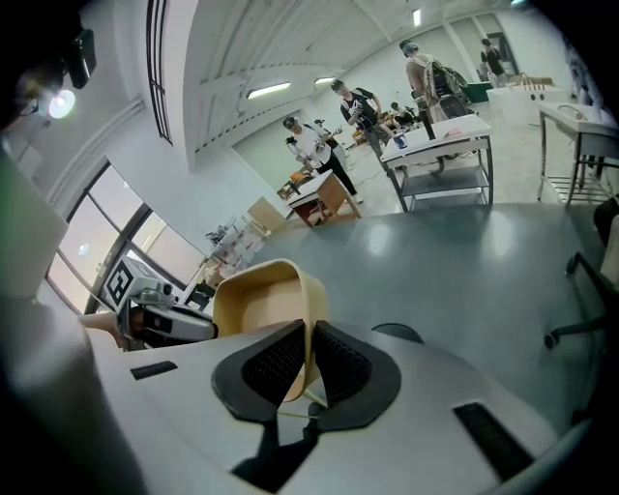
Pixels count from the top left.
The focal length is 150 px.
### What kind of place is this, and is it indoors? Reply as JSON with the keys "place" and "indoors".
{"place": "large workshop or lab-like room", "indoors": true}

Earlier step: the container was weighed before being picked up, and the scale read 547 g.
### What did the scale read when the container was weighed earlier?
547 g

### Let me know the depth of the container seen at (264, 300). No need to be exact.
16 centimetres.

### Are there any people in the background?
Yes, several people.

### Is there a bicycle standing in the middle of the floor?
No, there isn't.

